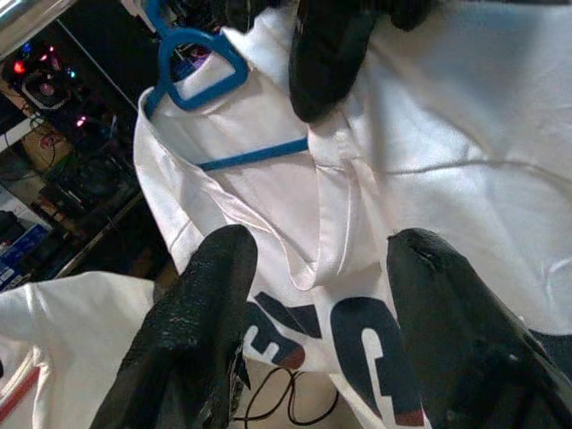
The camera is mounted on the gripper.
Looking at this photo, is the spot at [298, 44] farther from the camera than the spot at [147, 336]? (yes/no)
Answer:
Yes
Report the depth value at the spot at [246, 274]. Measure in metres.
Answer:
0.090 meters
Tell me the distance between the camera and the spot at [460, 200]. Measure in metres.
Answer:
0.167 meters
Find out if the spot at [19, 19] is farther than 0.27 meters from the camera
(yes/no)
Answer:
No
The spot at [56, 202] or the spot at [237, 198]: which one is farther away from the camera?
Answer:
The spot at [56, 202]
